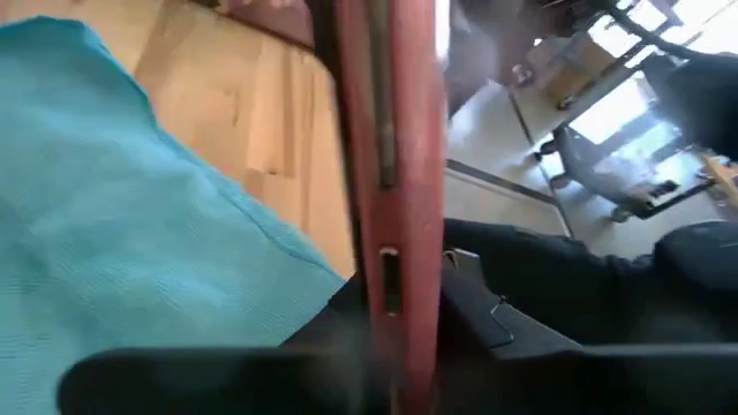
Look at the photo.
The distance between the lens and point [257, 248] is 23.2 cm.
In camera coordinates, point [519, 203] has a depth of 197.8 cm.
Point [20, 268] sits 17.4 cm from the camera.
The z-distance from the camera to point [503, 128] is 239.0 cm.
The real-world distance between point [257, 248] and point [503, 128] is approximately 240.8 cm.
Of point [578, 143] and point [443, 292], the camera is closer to point [443, 292].
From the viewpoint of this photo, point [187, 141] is 26.1 cm away.
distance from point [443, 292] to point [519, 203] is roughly 204.7 cm
